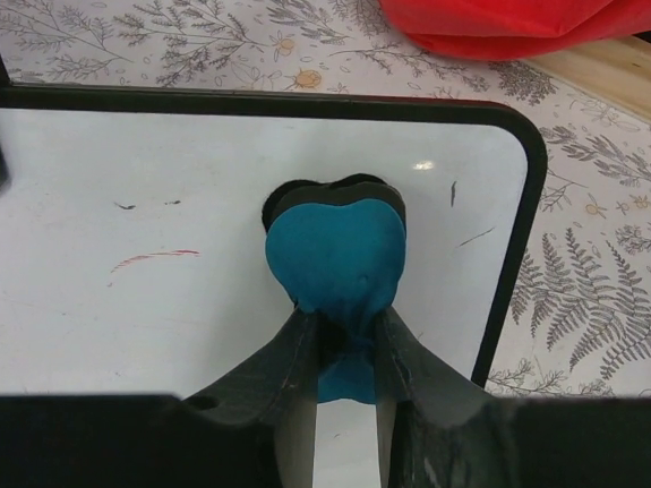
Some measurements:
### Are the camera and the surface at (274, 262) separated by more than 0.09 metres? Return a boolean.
true

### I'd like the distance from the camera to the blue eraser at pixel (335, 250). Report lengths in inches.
4.9

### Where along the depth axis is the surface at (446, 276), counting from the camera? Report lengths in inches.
6.7

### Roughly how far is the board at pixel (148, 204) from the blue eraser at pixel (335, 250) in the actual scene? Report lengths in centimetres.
6.0

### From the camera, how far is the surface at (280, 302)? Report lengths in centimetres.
17.3

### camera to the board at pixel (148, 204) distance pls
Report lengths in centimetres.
14.7

